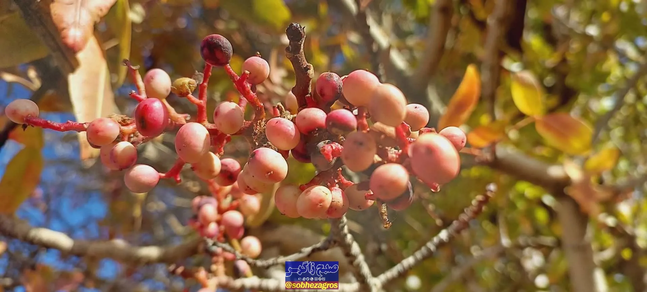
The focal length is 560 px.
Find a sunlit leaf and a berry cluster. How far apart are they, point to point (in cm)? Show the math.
Sunlit leaf: pixel (90, 90), depth ≈ 14.8 cm
Berry cluster: pixel (293, 128), depth ≈ 10.3 cm
Difference across the image ≈ 5.7 cm
Depth difference = 14.8 - 10.3 = 4.5 cm
Total distance = sqrt(difference across the image^2 + depth difference^2) = sqrt(5.7^2 + 4.5^2) = 7.3 cm
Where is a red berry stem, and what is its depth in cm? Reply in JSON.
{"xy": [56, 125], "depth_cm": 10.4}
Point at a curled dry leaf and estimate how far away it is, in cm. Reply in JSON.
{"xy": [462, 100], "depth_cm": 18.1}
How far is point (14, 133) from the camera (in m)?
0.170
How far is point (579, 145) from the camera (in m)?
0.214
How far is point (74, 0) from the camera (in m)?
0.129
